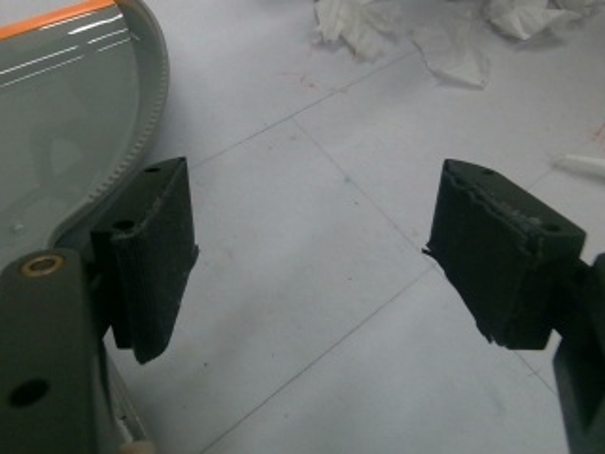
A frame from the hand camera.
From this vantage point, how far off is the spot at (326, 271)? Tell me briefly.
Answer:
That's 6.2 inches.
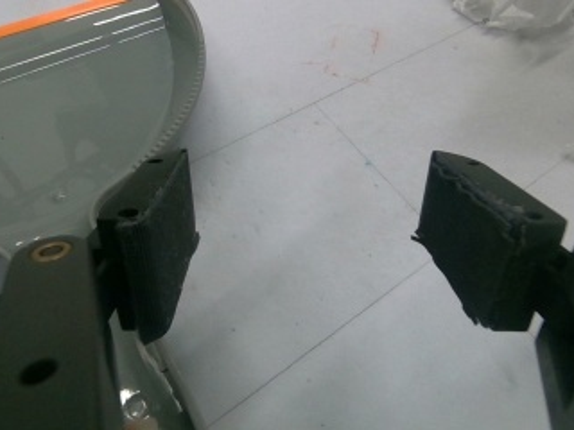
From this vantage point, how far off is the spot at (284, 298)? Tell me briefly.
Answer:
That's 5.7 inches.
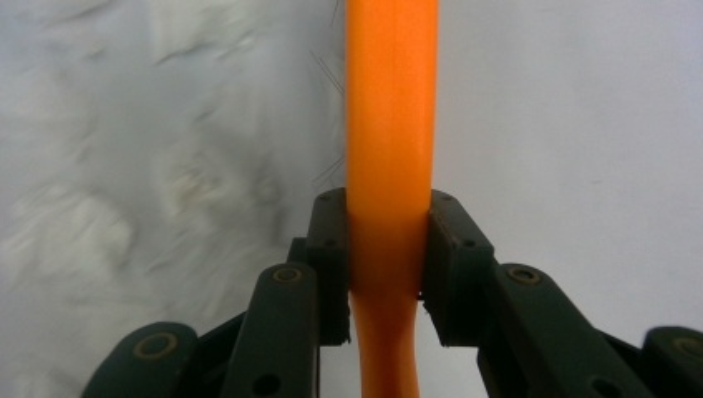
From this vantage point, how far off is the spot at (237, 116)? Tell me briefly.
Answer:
That's 5.9 inches.
